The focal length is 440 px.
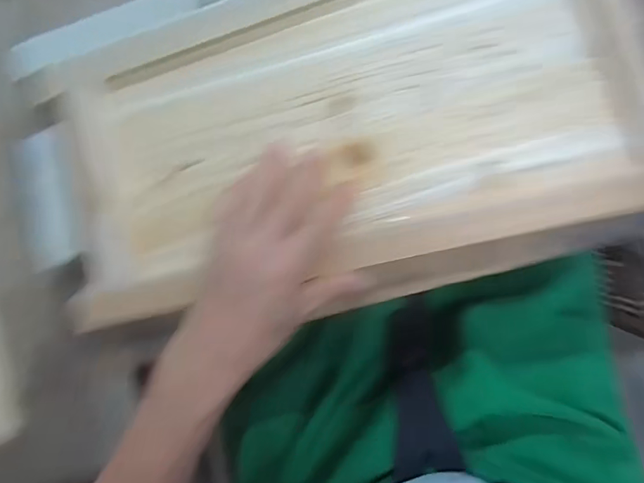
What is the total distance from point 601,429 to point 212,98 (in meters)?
0.417

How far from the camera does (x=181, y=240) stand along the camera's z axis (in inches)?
13.74

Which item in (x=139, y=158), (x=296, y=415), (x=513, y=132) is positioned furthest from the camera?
(x=296, y=415)

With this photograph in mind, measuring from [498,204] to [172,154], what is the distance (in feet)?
0.815

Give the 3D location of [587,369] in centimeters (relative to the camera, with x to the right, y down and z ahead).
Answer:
(23.6, 11.2, 39.0)

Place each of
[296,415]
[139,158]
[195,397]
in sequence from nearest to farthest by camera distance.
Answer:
[195,397] → [139,158] → [296,415]

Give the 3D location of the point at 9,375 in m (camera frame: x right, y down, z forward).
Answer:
(-0.240, 0.101, 0.373)

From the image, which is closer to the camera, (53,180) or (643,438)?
(53,180)

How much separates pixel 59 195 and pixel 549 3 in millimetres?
401

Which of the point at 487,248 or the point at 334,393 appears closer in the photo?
the point at 487,248

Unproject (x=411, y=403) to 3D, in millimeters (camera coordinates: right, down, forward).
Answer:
(75, 132, 378)

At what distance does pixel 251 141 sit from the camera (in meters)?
0.345

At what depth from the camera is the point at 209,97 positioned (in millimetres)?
349

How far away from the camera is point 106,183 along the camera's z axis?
0.345 meters

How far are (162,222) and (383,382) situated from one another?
237 mm

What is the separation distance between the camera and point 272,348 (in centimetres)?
29.1

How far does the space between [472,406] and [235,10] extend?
37.0cm

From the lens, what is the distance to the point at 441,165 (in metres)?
0.319

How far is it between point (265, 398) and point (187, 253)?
0.165 metres

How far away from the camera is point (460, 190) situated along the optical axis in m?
0.316

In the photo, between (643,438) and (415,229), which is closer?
(415,229)

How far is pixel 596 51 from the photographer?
29.7 cm

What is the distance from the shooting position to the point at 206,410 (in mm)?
277
